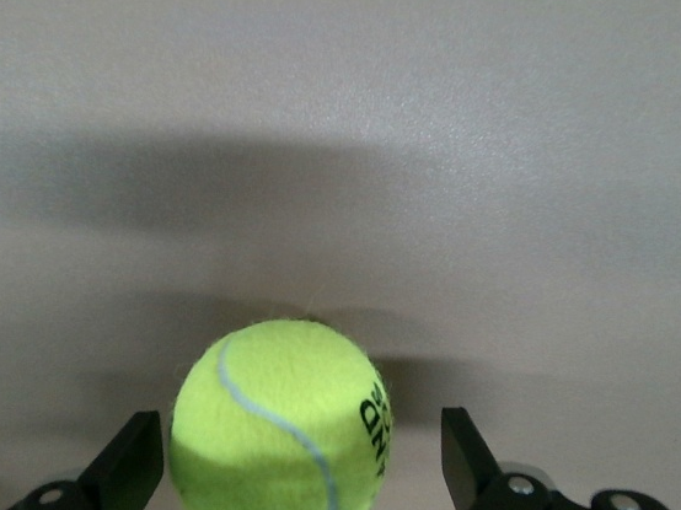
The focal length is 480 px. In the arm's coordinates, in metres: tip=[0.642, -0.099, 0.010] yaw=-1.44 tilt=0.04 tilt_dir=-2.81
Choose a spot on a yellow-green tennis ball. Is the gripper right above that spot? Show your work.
Yellow-green tennis ball: pixel (279, 438)
Where the gripper would land: (302, 419)
Gap right in the image: about -0.003 m
Gap up in the image: about 0.020 m (as if seen from straight overhead; perspective puts the point's pixel below the landing spot)
Image right, in the arm's axes = (cos(yaw), sin(yaw)) = (cos(-1.44), sin(-1.44)) = (0.130, -0.991)
Image up, in the arm's axes = (-sin(yaw), cos(yaw)) = (0.991, 0.130)
Move = gap right * image right + gap up * image up = -0.003 * (0.130, -0.991) + 0.020 * (0.991, 0.130) = (0.019, 0.006) m
Goal = tip + move = (0.642, -0.099) + (0.019, 0.006) = (0.661, -0.093) m
Length of the move = sqrt(0.019^2 + 0.006^2) = 0.01992 m
Lined up (within 0.02 m)? 0.01992 < 0.02, so yes
